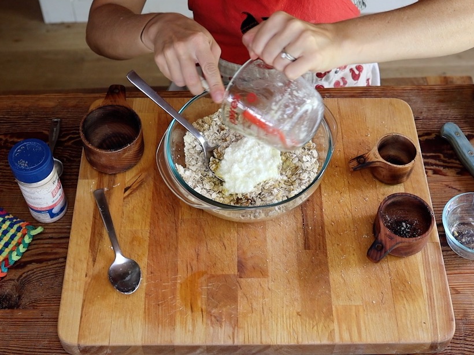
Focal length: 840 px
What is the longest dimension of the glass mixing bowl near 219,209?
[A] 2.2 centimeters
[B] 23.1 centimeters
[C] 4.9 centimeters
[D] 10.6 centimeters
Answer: [B]
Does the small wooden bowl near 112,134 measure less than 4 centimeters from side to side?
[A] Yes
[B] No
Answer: [B]
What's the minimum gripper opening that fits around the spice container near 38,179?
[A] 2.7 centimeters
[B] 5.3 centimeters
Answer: [B]
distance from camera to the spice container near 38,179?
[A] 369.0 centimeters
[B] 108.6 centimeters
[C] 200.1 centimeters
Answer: [B]
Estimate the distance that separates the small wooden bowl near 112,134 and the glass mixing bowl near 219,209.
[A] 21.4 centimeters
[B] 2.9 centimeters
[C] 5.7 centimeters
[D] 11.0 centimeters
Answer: [A]
